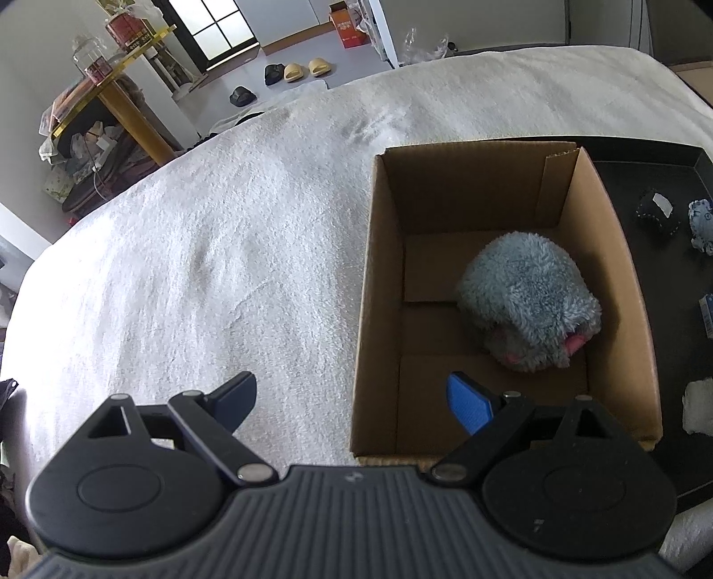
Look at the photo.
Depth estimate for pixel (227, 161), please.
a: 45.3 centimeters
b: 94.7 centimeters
a
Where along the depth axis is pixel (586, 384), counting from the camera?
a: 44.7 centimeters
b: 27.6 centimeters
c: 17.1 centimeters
c
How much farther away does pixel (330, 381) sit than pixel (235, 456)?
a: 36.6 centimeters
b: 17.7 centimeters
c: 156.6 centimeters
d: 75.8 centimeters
b
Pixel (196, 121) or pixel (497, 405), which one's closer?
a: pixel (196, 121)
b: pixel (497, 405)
b
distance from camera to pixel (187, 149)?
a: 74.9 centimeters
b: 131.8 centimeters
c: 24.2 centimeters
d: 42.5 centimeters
b
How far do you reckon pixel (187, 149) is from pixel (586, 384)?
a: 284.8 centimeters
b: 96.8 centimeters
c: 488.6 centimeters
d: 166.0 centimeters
d
